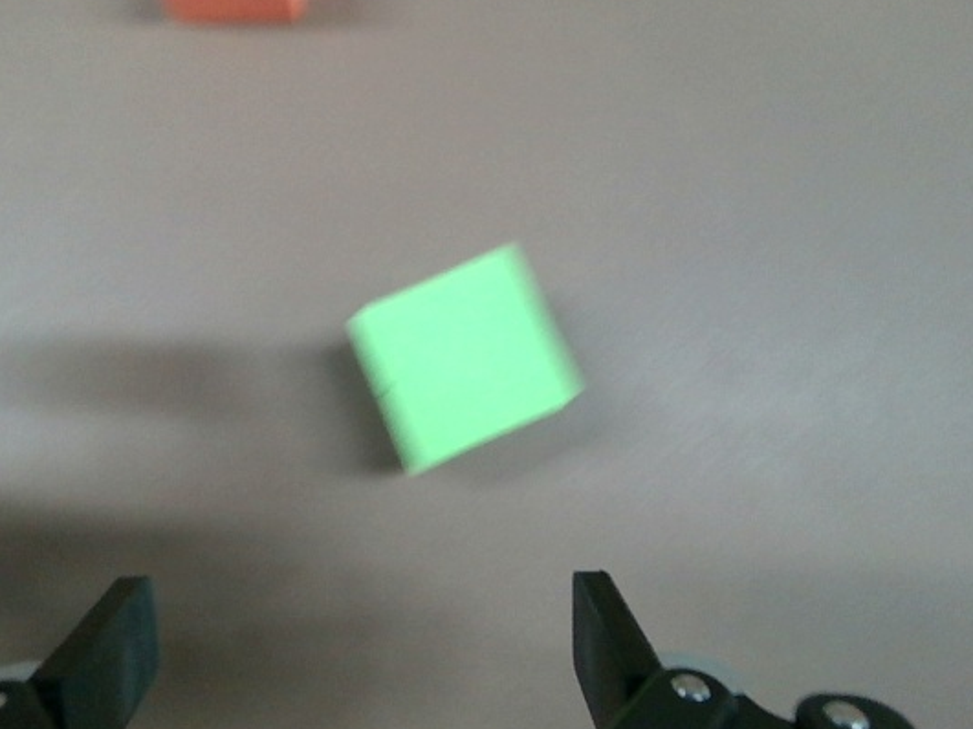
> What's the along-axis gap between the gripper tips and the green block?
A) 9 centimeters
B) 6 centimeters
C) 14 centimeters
A
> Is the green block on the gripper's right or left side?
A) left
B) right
B
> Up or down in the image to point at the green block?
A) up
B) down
A
